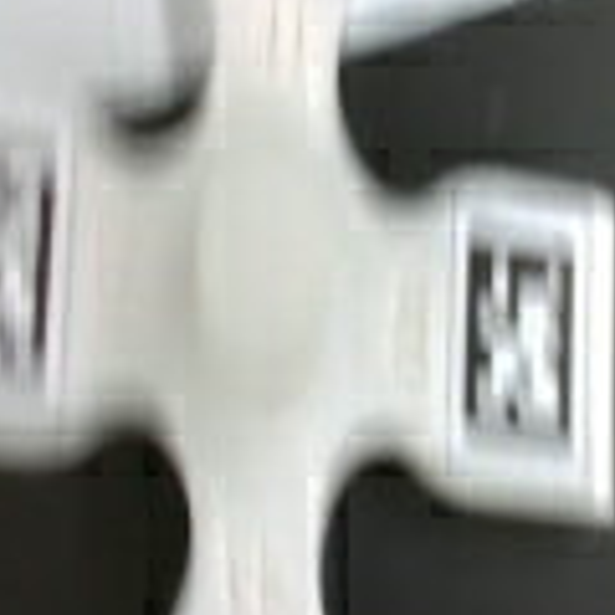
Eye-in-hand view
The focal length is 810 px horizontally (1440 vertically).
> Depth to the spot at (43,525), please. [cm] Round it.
Approximately 15 cm.
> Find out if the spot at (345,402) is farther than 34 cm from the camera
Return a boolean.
false
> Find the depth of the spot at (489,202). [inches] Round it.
Roughly 6 in from the viewpoint.
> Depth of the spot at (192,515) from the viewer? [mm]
Roughly 140 mm.
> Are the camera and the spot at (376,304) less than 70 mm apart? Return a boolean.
false
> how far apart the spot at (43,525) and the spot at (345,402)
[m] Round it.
roughly 0.06 m
